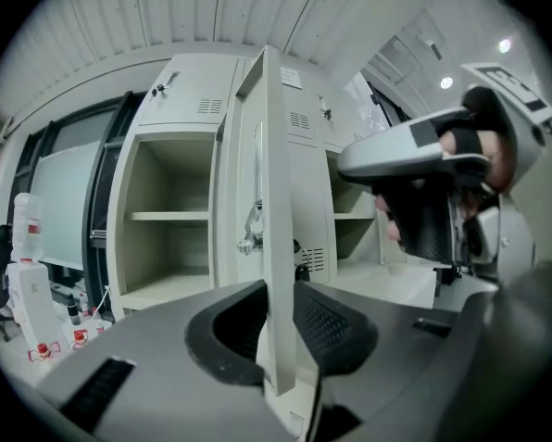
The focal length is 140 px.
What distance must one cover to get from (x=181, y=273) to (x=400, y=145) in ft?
2.099

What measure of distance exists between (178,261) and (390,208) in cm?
74.1

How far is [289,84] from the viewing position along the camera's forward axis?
40.9cm

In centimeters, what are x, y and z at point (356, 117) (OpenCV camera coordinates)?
(38.8, -49.8, 51.8)

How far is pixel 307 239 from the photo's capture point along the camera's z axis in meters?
0.362

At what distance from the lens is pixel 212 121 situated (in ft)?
1.026

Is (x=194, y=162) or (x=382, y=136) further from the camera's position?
(x=194, y=162)

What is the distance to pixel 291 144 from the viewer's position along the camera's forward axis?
380 millimetres

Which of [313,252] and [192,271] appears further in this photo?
[192,271]

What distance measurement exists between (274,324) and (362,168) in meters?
0.138

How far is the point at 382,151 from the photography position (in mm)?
70

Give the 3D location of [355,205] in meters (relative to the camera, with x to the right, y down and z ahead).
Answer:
(0.393, -0.075, 0.635)

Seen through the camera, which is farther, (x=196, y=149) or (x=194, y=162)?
(x=194, y=162)

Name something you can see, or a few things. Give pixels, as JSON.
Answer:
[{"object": "open locker door", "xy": [273, 209]}, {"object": "jug", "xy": [25, 227]}]

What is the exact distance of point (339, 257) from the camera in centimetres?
74.0

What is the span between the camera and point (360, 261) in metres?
0.581

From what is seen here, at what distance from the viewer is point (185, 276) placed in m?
0.432

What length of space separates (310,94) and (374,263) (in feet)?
2.499
